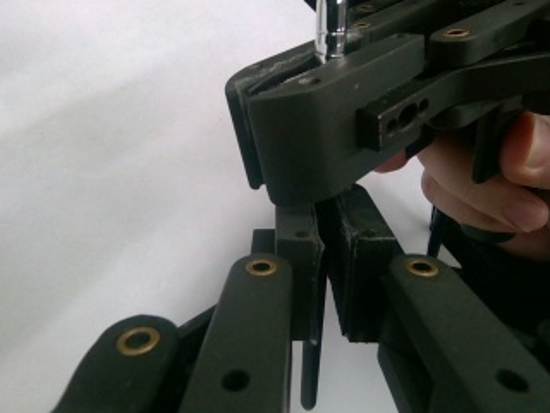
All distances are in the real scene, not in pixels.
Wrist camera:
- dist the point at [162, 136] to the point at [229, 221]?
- approximately 6 centimeters
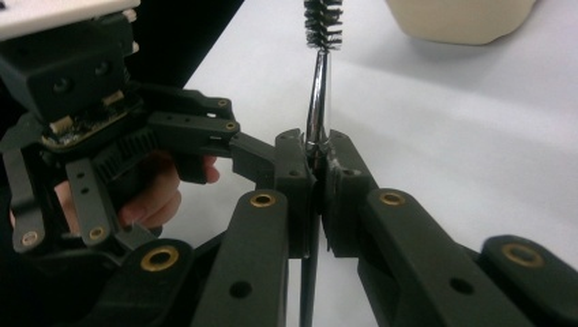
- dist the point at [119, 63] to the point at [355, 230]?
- approximately 15 centimeters
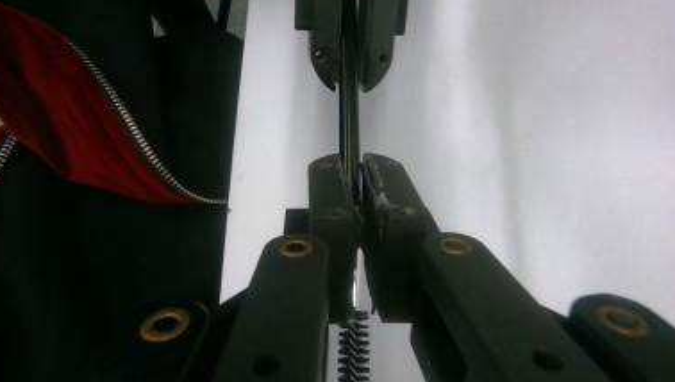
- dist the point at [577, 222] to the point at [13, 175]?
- approximately 26 centimeters
